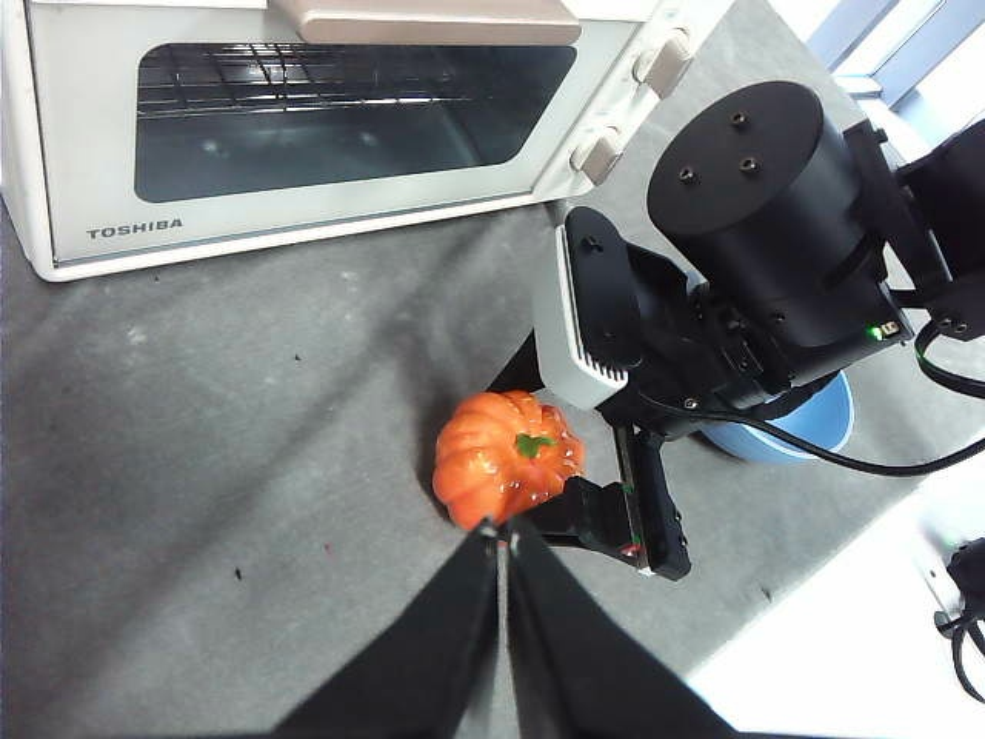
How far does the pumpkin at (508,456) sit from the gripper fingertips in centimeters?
around 22.0 centimeters
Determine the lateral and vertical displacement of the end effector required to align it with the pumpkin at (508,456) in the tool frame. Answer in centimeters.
right: 0.2 centimeters, down: 9.2 centimeters
